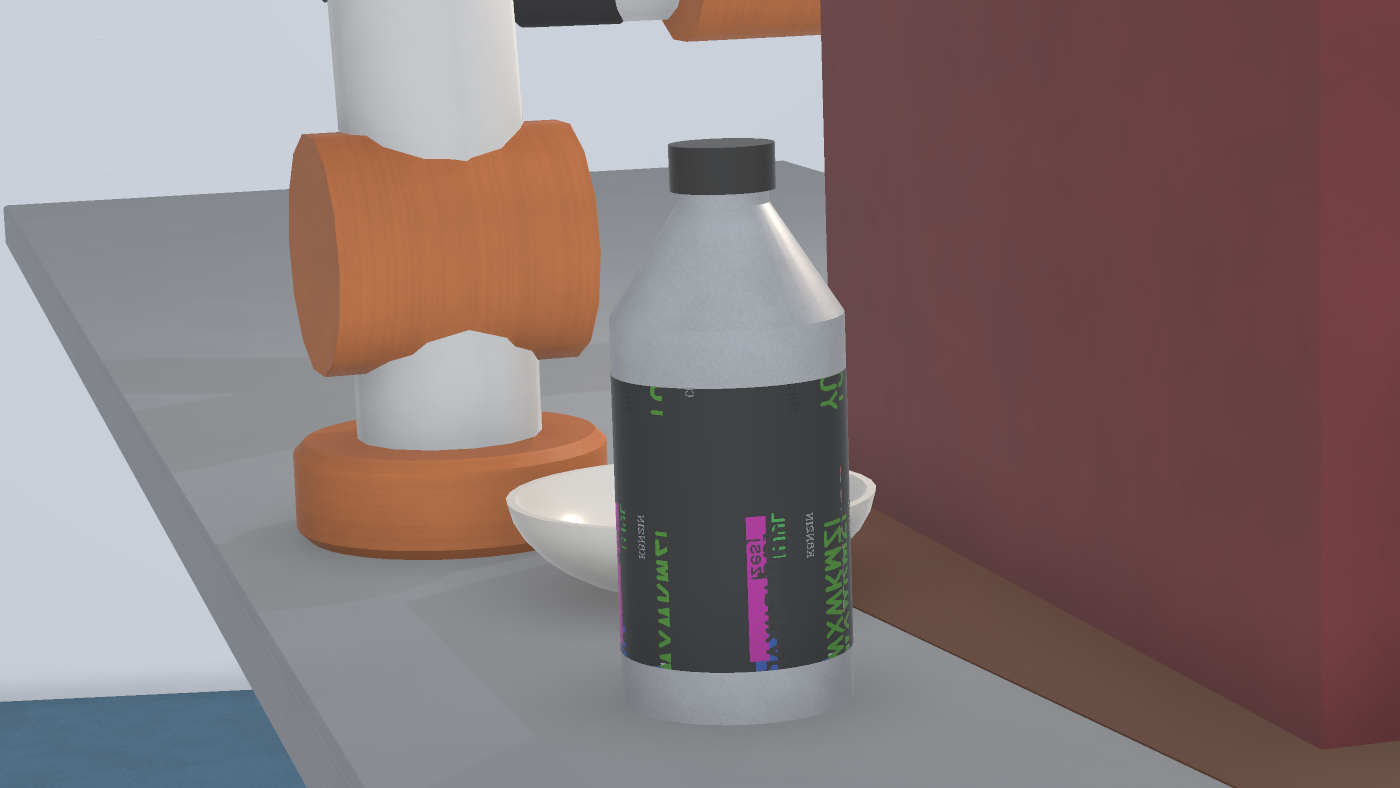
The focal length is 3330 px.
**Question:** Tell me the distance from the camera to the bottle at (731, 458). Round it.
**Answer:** 91 cm

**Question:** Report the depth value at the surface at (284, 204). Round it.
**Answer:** 234 cm

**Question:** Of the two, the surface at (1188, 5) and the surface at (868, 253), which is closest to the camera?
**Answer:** the surface at (1188, 5)

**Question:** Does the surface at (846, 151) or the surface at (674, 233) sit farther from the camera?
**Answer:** the surface at (846, 151)

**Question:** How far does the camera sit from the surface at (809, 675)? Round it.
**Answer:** 93 cm

